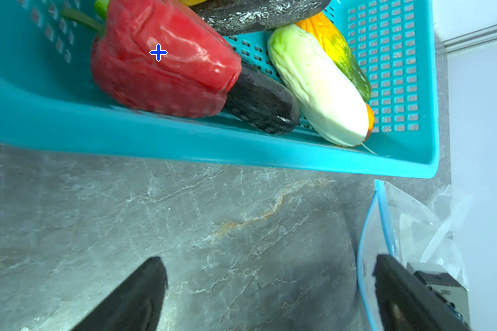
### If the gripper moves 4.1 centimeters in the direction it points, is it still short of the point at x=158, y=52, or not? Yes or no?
Yes.

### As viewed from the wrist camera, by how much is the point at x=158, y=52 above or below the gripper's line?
Up: 6.9 centimeters.

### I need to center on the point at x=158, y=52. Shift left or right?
Left.

